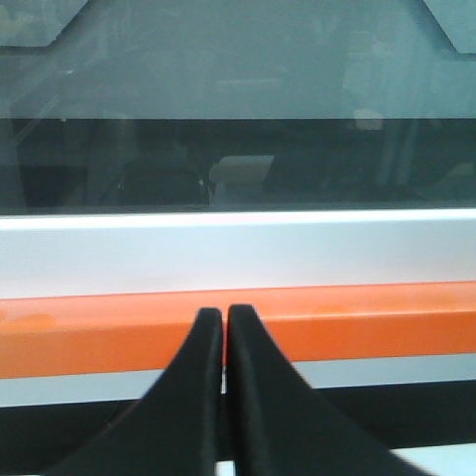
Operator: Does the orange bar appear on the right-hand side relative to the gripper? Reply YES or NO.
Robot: NO
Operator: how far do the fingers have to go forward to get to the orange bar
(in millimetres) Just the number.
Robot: 70
